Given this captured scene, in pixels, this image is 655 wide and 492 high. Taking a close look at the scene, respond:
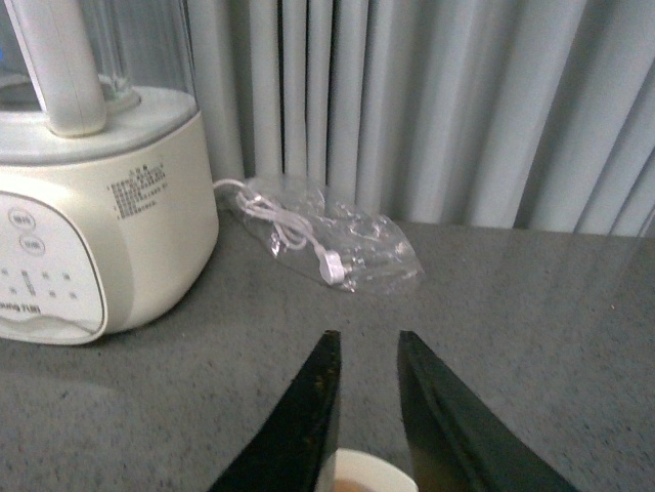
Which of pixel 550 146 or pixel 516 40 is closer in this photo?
pixel 516 40

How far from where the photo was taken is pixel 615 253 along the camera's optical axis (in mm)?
509

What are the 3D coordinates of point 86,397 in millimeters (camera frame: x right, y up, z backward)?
(-182, -110, -305)

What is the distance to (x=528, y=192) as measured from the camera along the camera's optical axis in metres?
0.58

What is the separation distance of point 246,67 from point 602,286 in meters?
0.49

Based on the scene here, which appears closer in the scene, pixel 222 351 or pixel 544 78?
pixel 222 351

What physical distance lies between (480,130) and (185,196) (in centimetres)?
38.0

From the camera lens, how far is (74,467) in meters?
0.26

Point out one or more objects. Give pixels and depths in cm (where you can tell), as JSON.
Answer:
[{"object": "pleated grey curtain", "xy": [430, 101], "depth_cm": 49.4}, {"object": "white cable", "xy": [298, 241]}]

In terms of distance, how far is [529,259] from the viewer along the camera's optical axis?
0.49 meters

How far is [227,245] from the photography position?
0.49 metres

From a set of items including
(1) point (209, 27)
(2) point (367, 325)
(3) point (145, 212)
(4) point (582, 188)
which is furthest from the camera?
(4) point (582, 188)

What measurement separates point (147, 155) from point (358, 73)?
269mm

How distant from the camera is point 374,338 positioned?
36.8cm

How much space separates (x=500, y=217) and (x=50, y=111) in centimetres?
51.7

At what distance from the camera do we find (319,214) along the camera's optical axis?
0.49 meters

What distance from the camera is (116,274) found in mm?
292

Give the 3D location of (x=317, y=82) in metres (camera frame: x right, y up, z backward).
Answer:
(-0.012, 0.196, -0.472)
